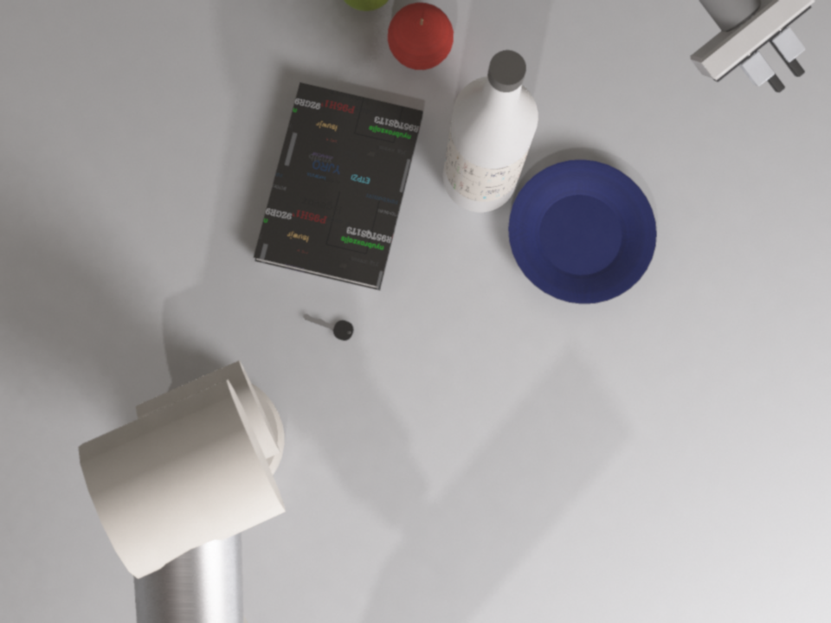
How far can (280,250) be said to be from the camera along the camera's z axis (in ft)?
4.305

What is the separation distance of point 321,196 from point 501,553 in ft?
1.300

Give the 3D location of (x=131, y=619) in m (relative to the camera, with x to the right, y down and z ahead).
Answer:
(-0.272, 0.295, 1.256)

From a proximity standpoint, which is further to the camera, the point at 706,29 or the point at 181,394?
the point at 706,29

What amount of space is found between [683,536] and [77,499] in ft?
1.941

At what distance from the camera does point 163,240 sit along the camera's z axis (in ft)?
4.357

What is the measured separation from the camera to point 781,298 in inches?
52.51

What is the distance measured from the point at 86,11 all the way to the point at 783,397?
819mm

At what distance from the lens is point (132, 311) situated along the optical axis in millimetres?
1313

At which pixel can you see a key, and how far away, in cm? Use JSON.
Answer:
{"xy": [337, 328], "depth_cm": 131.2}

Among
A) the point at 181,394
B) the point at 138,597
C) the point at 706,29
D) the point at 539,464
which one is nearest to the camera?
the point at 138,597

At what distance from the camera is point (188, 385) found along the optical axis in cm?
116.6

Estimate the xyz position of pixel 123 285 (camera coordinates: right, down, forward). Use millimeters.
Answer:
(-293, -26, 1318)

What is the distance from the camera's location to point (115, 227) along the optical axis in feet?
4.361

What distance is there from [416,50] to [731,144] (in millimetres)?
341

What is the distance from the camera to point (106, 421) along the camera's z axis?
50.86 inches

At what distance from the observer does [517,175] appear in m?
1.263

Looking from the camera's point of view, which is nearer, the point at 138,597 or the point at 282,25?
the point at 138,597

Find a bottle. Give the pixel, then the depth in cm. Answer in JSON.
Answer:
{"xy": [490, 136], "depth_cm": 113.9}
